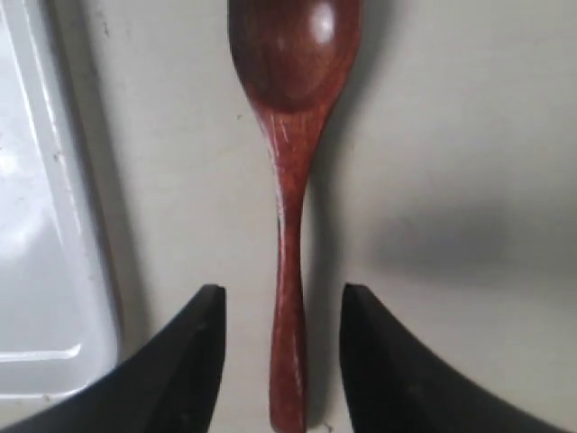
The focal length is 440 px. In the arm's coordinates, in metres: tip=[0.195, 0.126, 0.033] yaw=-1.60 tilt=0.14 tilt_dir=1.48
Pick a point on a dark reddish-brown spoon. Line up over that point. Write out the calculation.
Dark reddish-brown spoon: at (290, 180)
Where the gripper would land: (297, 264)
Gap right in the image ≈ -0.004 m
Gap up in the image ≈ 0.027 m
Image right, in the arm's axes = (cos(yaw), sin(yaw)) = (cos(-1.60), sin(-1.60)) = (-0.029, -1.000)
Image up, in the arm's axes = (-sin(yaw), cos(yaw)) = (1.000, -0.029)
Move = gap right × image right + gap up × image up = -0.004 × (-0.029, -1.000) + 0.027 × (1.000, -0.029) = (0.027, 0.003) m
New position = tip + move = (0.195, 0.126) + (0.027, 0.003) = (0.222, 0.129) m
Distance to move = √(0.027² + 0.003²) = 0.027 m
Already lined up (within 0.02 m)? 0.027 ≥ 0.02, so no
